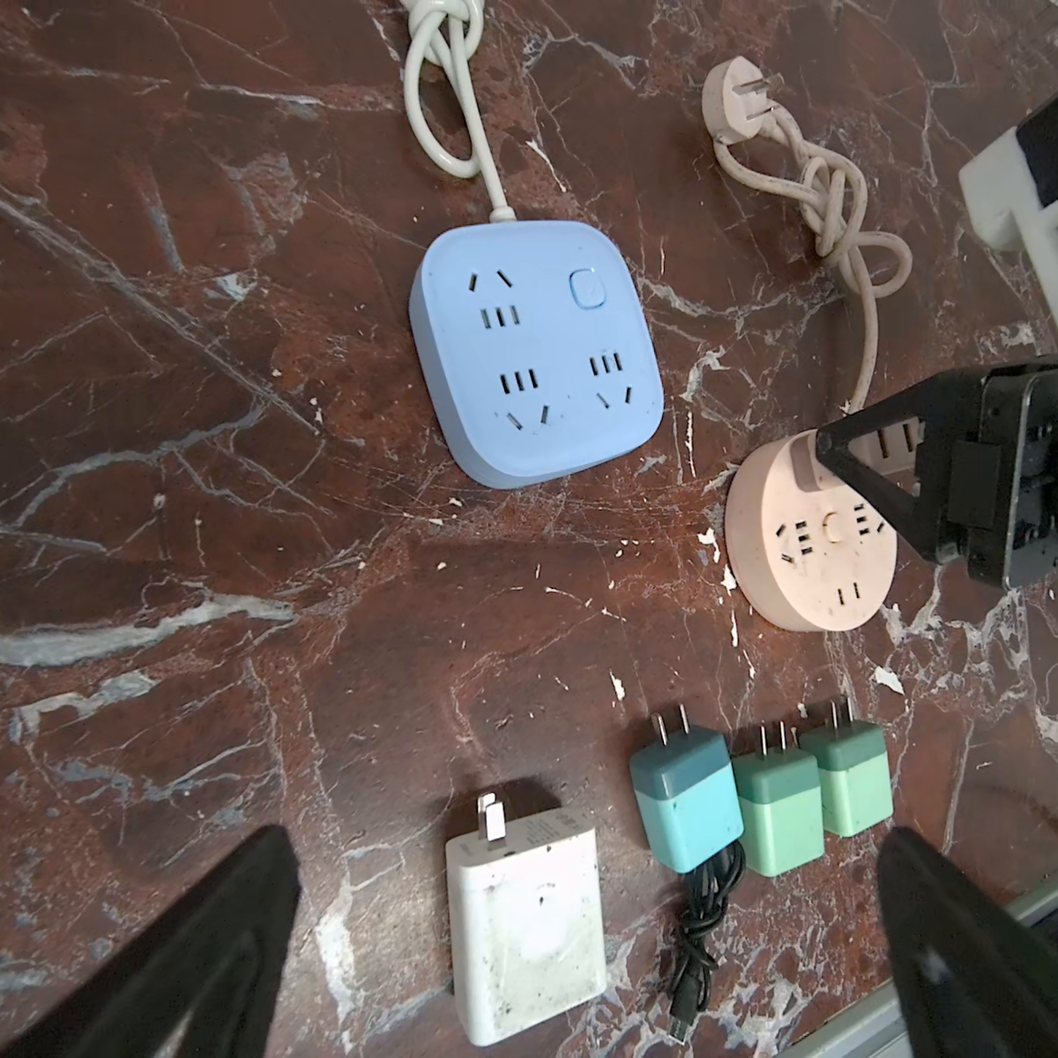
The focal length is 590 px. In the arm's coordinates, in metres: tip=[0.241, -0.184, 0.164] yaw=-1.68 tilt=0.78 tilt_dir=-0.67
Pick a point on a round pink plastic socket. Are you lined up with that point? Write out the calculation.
Round pink plastic socket: pixel (807, 567)
Spot straight below the gripper: (398, 733)
Error right in the picture ≈ 0.192 m
Error up in the picture ≈ 0.066 m
Picture right, in the arm's axes = (cos(yaw), sin(yaw)) = (cos(-1.68), sin(-1.68)) = (-0.109, -0.994)
Picture up, in the arm's axes = (-sin(yaw), cos(yaw)) = (0.994, -0.109)
Move = error right × picture right + error up × picture up = 0.192 × (-0.109, -0.994) + 0.066 × (0.994, -0.109) = (0.045, -0.198) m
Goal = tip + move = (0.241, -0.184) + (0.045, -0.198) = (0.286, -0.382) m
Length of the move = √(0.045² + (-0.198)²) = 0.203 m
Lined up (within 0.02 m)? 0.203 ≥ 0.02, so no
